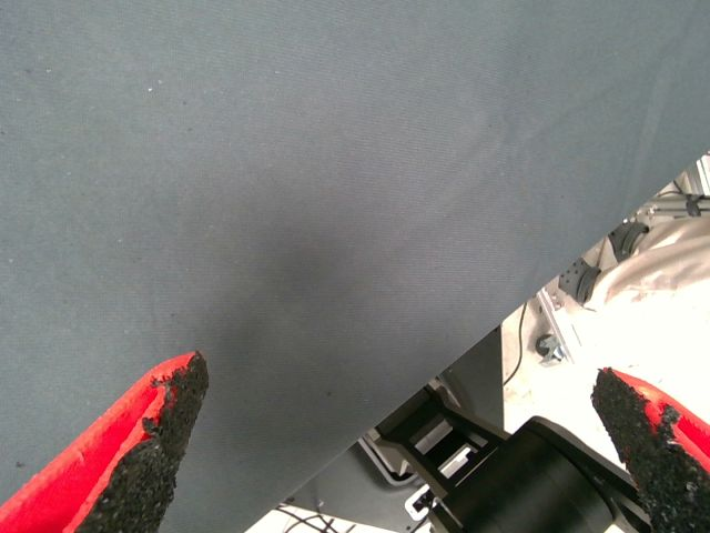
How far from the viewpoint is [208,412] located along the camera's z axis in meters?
0.17

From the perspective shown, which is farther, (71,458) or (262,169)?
(262,169)

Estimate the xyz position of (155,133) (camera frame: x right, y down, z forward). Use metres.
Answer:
(-0.072, -0.048, 0.148)

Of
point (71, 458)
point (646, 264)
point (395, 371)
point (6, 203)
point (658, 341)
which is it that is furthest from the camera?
point (658, 341)

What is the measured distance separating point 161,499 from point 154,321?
0.303 feet

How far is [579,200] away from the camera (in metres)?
0.22

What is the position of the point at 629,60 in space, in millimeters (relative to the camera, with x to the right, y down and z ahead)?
(136, -107, 218)

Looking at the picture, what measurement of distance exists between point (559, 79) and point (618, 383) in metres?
0.17

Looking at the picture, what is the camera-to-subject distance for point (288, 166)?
0.544 feet

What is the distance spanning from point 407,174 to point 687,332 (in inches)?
46.93

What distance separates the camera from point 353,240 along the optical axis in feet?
0.59

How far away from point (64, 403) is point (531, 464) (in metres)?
0.43

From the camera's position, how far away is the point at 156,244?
0.503 feet

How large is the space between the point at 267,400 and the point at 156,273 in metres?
0.07

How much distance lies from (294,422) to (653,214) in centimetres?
136.1

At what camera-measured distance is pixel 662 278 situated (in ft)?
3.13

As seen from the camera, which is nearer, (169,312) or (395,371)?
(169,312)

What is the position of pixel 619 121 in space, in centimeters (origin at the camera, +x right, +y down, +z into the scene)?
(13.3, -7.7, 22.1)

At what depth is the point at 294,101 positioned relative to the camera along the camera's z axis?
0.16 meters

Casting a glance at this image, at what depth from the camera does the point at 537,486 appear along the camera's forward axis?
42.4 centimetres

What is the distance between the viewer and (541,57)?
0.20 metres

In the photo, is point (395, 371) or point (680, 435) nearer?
point (680, 435)

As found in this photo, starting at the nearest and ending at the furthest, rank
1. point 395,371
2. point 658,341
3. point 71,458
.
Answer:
point 71,458, point 395,371, point 658,341
